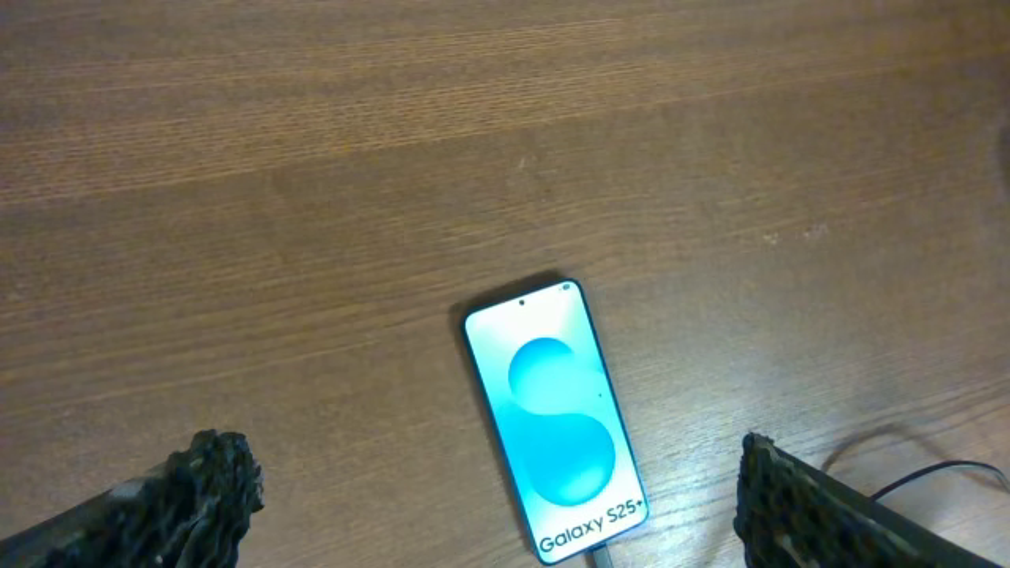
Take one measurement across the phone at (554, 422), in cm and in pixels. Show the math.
Physical span ≈ 7.3 cm
Edges: (500, 440), (616, 403)
Span in pixels = √((616 − 500)² + (440 − 403)²) = 122 px
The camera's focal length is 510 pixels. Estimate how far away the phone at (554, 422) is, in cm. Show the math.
Distance = focal length × physical span ÷ span in pixels = 510 × 7.3 ÷ 122 = 30.5 cm
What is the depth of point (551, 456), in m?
0.299
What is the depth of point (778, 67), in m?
0.357
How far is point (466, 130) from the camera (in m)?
0.302
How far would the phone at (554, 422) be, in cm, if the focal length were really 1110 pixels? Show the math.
Distance = focal length × physical span ÷ span in pixels = 1110 × 7.3 ÷ 122 = 66.4 cm
